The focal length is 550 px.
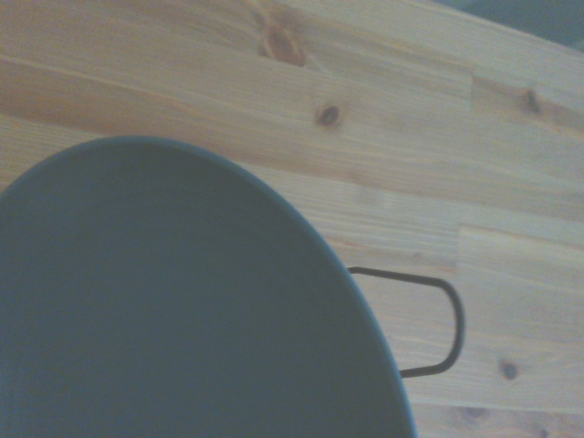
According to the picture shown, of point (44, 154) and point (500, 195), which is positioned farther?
point (500, 195)

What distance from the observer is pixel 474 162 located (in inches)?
18.02

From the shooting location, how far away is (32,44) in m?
0.348

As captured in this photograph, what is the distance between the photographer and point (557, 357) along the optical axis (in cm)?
45.6

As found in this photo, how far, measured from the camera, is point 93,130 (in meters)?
0.353

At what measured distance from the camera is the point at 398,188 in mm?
428

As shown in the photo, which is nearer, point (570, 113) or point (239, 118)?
point (239, 118)

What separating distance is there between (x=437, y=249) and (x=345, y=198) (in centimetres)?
8.6

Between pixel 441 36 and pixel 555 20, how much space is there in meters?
0.599

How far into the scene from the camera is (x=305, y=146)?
406mm

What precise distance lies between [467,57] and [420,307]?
0.218 meters

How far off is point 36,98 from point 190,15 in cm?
11.9

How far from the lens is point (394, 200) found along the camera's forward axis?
0.425 metres

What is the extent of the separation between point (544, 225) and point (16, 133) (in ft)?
1.340

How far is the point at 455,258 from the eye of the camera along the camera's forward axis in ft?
1.431

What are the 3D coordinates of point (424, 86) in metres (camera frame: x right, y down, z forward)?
(0.110, -0.114, 0.452)

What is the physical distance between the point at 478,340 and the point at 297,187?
0.186 m

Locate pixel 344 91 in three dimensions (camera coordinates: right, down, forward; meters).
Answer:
(0.042, -0.103, 0.425)

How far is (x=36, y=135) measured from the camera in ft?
1.114

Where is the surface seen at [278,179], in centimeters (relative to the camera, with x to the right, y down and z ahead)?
(-0.8, -3.3, 39.3)

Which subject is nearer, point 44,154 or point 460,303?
point 44,154
